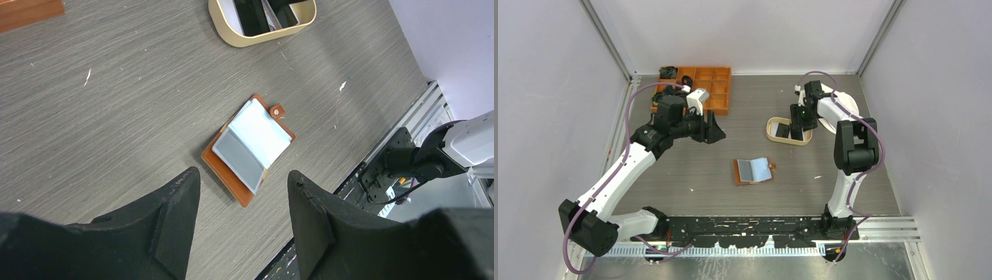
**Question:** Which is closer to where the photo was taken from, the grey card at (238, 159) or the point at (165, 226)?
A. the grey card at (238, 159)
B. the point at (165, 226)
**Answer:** B.

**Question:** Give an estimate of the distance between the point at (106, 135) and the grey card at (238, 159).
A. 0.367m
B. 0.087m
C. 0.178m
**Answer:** C.

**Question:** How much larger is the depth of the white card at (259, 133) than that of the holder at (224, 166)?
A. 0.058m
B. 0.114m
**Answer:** A.

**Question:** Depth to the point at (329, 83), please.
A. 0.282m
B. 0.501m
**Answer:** B.

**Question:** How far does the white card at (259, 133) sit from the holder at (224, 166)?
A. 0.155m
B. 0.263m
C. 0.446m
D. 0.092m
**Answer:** D.

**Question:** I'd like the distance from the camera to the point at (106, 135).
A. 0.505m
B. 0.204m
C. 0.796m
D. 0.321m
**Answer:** D.

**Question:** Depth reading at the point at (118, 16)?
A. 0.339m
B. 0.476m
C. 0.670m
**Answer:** A.

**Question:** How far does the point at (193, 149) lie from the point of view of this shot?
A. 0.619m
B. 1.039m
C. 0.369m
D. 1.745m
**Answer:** C.

